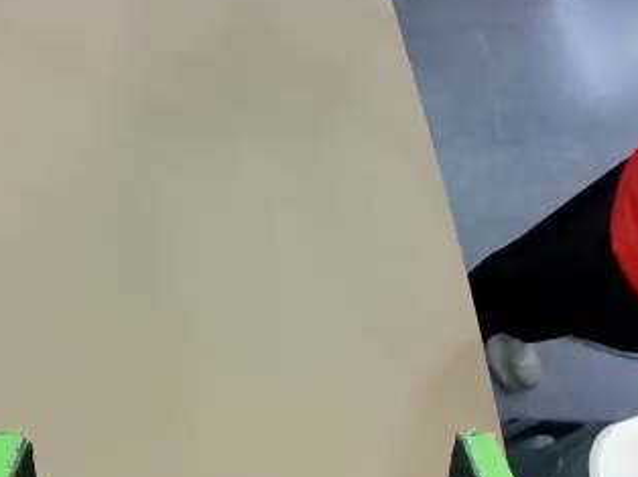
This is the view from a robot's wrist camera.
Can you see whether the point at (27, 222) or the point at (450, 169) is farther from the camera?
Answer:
point at (450, 169)
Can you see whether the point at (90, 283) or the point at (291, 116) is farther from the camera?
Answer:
point at (291, 116)
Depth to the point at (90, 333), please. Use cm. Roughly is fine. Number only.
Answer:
64
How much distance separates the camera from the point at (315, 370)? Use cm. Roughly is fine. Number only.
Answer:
71
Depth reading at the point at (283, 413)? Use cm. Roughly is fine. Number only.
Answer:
69
